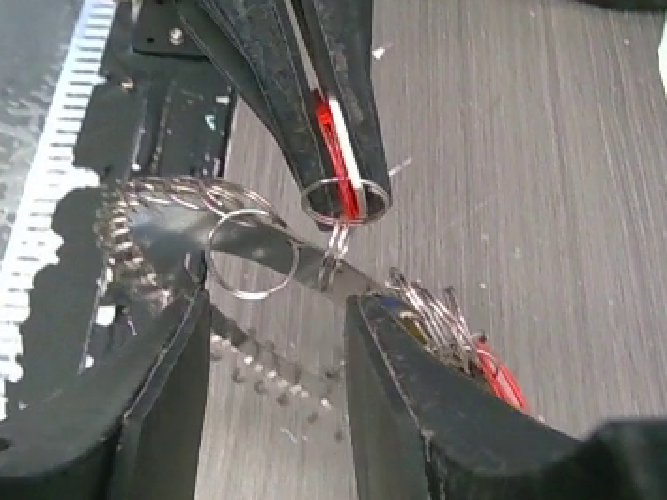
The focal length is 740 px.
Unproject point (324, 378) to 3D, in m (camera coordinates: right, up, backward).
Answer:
(-0.006, -0.075, -0.435)

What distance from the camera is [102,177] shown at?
0.489m

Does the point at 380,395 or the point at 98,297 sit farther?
the point at 98,297

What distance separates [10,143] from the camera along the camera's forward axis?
1.631ft

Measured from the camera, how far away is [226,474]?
0.409 metres

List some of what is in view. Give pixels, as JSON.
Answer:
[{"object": "small split ring", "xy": [252, 264]}]

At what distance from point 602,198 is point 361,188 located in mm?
389

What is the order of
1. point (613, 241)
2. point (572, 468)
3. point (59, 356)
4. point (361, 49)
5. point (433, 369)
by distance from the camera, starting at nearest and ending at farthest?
point (572, 468)
point (433, 369)
point (361, 49)
point (59, 356)
point (613, 241)

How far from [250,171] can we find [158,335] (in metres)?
0.390

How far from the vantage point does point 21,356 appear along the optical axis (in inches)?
16.97

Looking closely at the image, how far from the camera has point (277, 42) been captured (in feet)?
0.473

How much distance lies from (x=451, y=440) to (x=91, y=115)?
19.11 inches

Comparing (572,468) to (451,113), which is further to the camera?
(451,113)

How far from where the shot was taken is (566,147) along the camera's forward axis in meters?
0.519

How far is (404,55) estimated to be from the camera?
1.808 ft

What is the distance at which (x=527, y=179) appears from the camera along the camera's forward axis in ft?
1.658

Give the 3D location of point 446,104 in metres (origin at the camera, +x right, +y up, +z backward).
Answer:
(0.080, 0.105, -0.532)

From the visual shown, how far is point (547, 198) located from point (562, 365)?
0.379 feet
